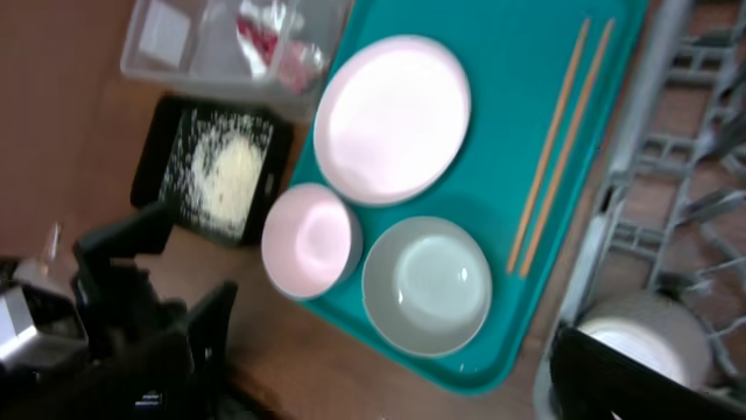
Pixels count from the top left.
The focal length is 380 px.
Along the gripper's pointing direction, the bowl seen at <426, 272> lies ahead of the fingertips by 246 mm.
Distance from the claw tips to the pink dish seen at <394, 109> is estimated at 358 mm.
From the hand's current position, the bowl seen at <426, 272> is to the right.
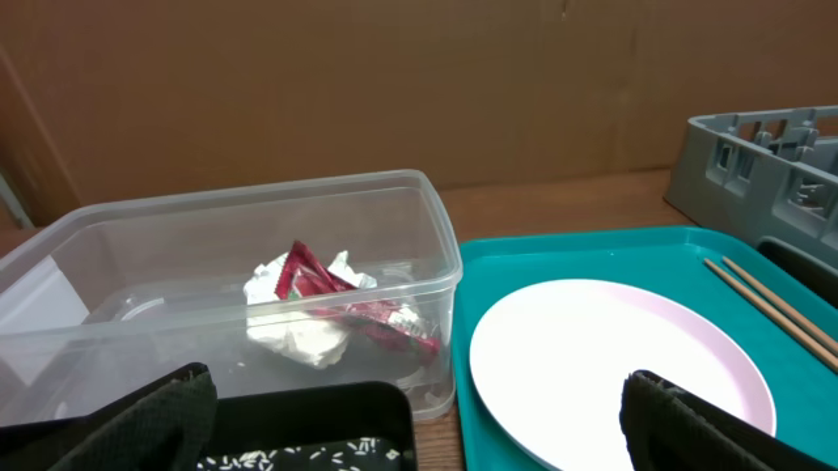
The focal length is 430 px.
Along the gripper's pointing direction, the plate seen at <571, 332> lies ahead of the fingertips by 197 mm.
From the hand's current position, the plate seen at <571, 332> is to the right.
